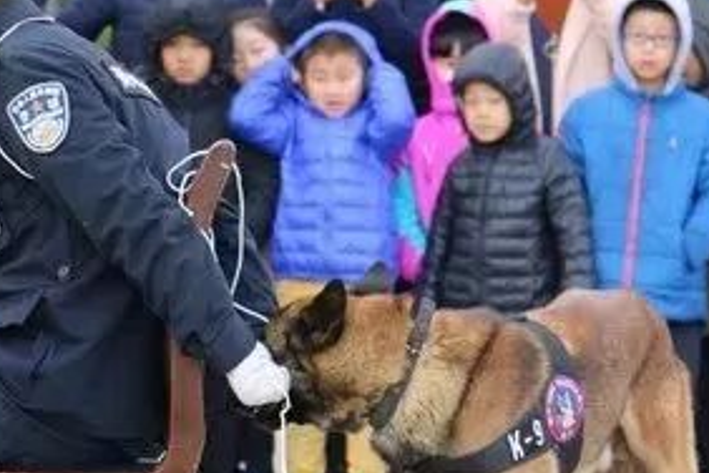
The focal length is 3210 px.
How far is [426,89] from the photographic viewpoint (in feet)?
37.3

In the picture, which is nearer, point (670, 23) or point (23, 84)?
point (23, 84)

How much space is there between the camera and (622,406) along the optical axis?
275 inches

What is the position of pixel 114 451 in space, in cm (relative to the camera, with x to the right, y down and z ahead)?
(-50, 44, 664)

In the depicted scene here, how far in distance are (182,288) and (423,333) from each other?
1.76 ft

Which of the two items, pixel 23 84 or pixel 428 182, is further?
pixel 428 182

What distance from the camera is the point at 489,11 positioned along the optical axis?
1126 cm

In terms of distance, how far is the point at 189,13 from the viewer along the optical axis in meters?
10.8

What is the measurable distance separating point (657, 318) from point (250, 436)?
3.93m

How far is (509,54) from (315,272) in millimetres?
997

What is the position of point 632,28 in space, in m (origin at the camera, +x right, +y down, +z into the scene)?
(0.92, -0.69, 10.67)

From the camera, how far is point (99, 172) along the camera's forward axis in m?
6.30

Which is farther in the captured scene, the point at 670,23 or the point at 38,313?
the point at 670,23

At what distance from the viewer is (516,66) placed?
10.3m

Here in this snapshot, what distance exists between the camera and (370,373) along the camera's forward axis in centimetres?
646

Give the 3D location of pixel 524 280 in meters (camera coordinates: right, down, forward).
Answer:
(0.55, 0.14, 10.44)

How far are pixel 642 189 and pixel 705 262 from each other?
0.34 m

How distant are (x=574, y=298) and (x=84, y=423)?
3.89 feet

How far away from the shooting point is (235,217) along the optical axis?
22.3 ft

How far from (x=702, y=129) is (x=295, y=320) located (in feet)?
14.5

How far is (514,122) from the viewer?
10400 millimetres
